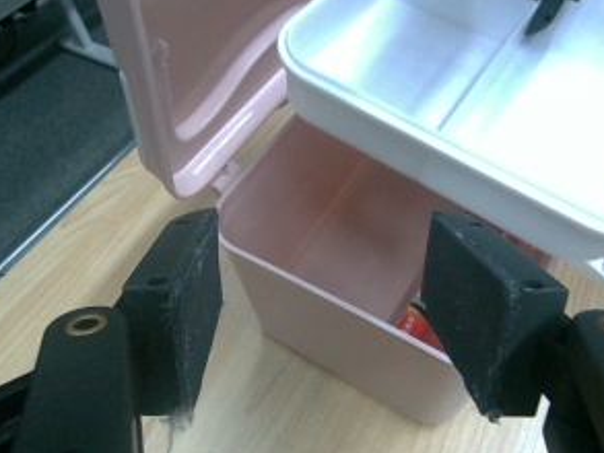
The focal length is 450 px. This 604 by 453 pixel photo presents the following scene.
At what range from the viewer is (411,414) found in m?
0.276

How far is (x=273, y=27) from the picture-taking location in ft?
0.818

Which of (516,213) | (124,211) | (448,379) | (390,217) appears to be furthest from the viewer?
(124,211)

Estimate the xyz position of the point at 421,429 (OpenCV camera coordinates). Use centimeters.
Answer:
(7.5, 12.7, 28.2)

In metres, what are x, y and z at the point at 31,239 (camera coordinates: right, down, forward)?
(-0.727, 0.036, 1.168)

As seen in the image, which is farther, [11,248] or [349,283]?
[11,248]

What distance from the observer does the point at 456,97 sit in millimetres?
210

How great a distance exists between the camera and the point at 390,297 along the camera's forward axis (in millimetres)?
331

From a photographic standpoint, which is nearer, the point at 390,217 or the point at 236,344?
the point at 236,344

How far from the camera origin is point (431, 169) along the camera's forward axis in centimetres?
15.9

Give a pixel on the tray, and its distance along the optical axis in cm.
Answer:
[567,138], 20.1 cm

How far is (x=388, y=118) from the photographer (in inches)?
6.03

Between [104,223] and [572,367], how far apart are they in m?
0.400

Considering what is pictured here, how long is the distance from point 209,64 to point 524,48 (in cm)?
15.4

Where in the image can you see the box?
(330, 293)

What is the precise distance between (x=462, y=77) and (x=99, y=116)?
4.800ft

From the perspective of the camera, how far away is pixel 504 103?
20.8cm

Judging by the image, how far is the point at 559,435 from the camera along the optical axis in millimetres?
69
